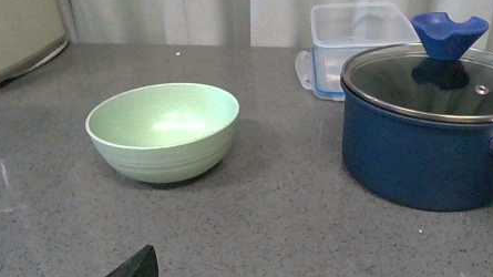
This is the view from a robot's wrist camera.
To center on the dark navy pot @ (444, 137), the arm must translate right.
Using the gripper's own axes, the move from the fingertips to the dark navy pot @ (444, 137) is 3.9 inches right, 2.9 inches down and 8.1 inches forward.
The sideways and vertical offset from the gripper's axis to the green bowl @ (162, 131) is 5.6 inches left and 5.1 inches down.
